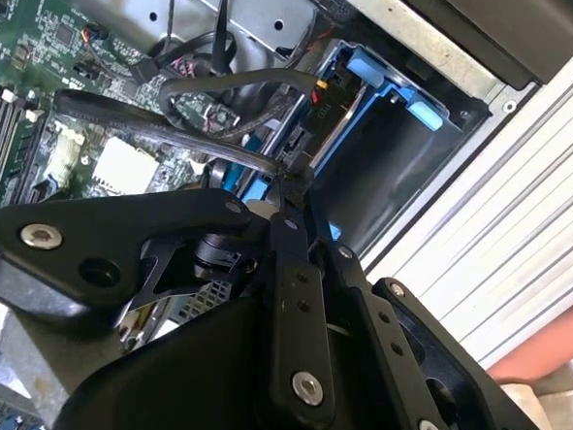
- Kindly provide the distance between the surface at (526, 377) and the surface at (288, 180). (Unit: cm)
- The distance is about 57.6 cm.
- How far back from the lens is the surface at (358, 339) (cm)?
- It's 8.7 cm away.
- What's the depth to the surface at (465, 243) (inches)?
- The depth is 14.5 in.
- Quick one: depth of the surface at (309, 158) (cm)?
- It's about 18.5 cm away.
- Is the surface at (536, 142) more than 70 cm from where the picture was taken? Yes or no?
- no
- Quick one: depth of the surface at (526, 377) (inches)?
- Its depth is about 21.4 in.
